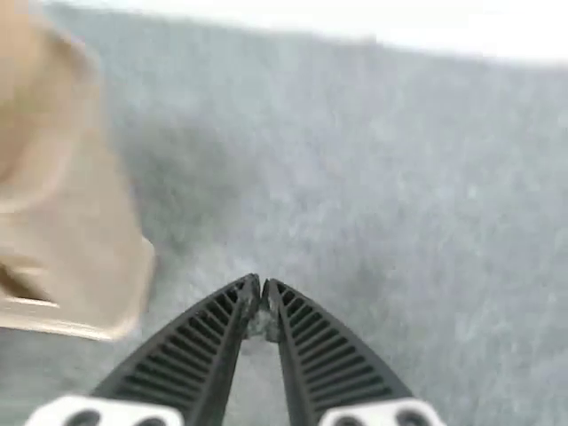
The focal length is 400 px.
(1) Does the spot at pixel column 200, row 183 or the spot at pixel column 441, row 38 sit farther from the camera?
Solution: The spot at pixel column 441, row 38.
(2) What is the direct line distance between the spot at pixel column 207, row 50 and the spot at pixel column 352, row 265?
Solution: 24.7 cm.
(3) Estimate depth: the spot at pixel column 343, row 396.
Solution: 8.2 cm.
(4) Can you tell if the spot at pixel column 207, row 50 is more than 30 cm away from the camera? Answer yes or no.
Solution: Yes.
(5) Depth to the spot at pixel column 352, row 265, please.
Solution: 29.6 cm.
